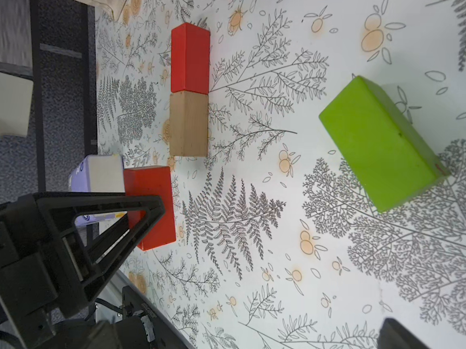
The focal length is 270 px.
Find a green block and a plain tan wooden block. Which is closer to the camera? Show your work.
Green block: pixel (393, 163), depth ≈ 13.0 cm
Plain tan wooden block: pixel (189, 104), depth ≈ 26.7 cm
Compare the depths: 13.0 < 26.7
Answer: green block
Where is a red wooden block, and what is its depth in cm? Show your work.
Location: (189, 37)
Opposite edges: (171, 58), (209, 58)
Apparent size = 209 − 171 = 38 px
Real size ≈ 3.8 cm
Depth = focal length × real size ÷ apparent size = 270 × 3.8 ÷ 38 = 27.0 cm
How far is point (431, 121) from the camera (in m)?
0.143
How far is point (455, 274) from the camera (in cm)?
13.8
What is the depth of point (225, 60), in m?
0.261
